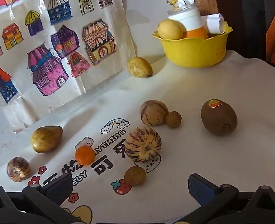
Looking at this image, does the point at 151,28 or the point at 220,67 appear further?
the point at 151,28

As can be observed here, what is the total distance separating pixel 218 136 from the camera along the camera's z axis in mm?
263

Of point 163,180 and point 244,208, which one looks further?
point 163,180

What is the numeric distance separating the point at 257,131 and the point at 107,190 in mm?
259

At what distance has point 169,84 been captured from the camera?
421 millimetres

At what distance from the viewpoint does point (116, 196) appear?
0.750 ft

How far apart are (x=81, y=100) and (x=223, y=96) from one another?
0.333 meters

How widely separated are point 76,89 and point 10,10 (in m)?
0.250

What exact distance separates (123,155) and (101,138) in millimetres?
69

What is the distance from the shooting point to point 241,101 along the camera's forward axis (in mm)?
311

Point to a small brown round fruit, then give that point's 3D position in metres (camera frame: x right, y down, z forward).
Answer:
[135,176], at (-0.003, 0.085, 0.226)

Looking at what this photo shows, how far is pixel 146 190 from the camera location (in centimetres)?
22.5

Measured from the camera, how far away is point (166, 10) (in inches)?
19.40

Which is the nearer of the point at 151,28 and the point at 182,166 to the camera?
the point at 182,166

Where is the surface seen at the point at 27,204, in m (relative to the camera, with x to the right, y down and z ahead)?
(-0.054, 0.044, 0.067)

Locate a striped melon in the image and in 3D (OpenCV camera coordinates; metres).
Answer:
[143, 145], at (0.008, 0.045, 0.239)

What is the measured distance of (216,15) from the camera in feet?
1.317

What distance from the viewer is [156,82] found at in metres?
0.442

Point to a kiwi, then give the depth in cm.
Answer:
(219, 117), 24.4 cm

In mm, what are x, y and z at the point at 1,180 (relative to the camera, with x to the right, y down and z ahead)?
(-316, 147, 299)
